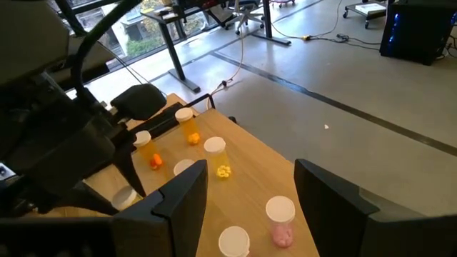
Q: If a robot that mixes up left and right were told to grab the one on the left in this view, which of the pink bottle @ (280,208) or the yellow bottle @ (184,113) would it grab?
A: the pink bottle
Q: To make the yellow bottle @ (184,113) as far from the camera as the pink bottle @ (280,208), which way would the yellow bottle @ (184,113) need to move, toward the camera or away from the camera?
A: toward the camera
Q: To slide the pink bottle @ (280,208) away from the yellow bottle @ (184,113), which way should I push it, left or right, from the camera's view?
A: right
